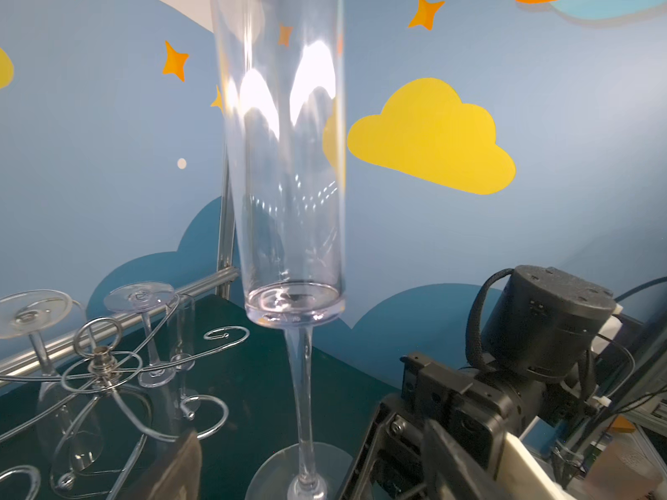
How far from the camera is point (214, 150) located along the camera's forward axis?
775 millimetres

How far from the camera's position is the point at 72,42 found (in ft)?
1.452

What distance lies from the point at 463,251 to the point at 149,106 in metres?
0.740

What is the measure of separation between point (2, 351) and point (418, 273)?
0.860m

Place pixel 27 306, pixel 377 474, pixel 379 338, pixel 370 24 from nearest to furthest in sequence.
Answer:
pixel 377 474, pixel 27 306, pixel 370 24, pixel 379 338

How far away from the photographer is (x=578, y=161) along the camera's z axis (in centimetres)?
57.8

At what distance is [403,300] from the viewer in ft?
2.450

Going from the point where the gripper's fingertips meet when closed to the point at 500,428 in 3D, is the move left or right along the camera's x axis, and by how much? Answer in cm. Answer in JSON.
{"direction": "right", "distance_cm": 9.5}

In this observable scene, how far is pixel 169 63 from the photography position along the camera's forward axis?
1.954 ft

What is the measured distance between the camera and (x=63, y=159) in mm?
462

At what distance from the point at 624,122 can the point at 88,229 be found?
39.21 inches

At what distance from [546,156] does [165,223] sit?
84.3 centimetres

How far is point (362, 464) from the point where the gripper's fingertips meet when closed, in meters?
0.092

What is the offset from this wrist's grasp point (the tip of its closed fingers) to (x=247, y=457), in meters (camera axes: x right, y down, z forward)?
(-0.151, 0.302, 0.392)

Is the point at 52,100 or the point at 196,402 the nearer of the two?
the point at 52,100

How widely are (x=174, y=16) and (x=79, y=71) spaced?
22.5 centimetres

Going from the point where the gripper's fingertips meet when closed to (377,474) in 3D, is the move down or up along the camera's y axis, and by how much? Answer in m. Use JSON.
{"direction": "down", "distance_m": 0.067}

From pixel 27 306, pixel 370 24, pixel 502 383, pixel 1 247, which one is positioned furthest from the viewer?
pixel 370 24

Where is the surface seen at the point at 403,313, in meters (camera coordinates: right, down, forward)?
(0.183, 0.164, 0.754)

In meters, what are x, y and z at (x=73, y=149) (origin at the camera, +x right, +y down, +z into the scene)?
(-0.459, -0.165, 0.473)

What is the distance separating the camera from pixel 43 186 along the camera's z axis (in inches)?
17.54

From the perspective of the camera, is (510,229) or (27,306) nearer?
(27,306)

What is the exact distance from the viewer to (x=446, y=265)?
27.25 inches

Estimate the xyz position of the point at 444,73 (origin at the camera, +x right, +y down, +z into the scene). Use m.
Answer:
(0.217, -0.326, 0.623)

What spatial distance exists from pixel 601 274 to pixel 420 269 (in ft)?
1.077

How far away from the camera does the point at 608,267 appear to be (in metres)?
0.590
